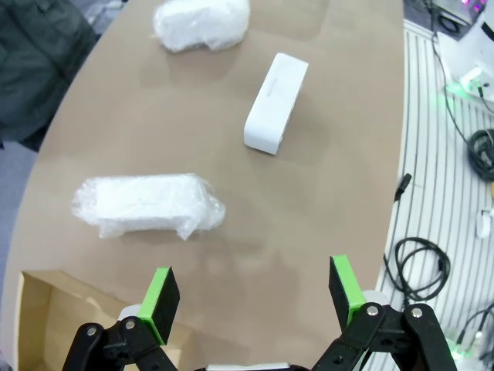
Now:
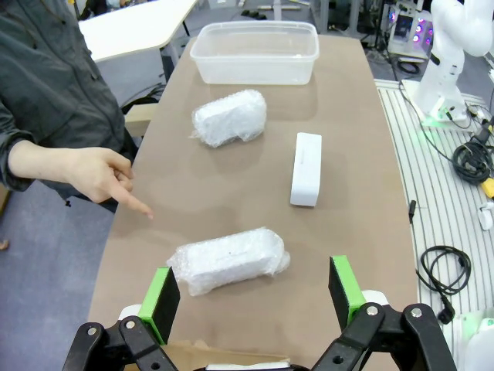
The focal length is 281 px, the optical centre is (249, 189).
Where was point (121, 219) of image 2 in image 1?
[55, 128]
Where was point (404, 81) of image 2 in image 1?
[439, 34]
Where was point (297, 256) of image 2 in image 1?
[235, 213]
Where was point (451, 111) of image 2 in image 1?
[484, 87]
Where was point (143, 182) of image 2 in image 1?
[87, 85]
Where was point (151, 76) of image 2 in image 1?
out of view
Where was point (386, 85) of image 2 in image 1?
[417, 30]
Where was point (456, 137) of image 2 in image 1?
[480, 119]
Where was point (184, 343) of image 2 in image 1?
[89, 285]
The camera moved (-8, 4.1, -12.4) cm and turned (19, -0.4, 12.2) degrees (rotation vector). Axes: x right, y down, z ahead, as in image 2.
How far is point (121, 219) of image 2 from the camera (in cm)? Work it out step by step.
In image 1: (55, 128)
Lens distortion: too large to triangulate
Depth by eye ≈ 53.8 cm
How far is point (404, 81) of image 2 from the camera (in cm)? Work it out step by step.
In image 1: (439, 34)
Lens distortion: too large to triangulate
Depth by eye ≈ 89.2 cm
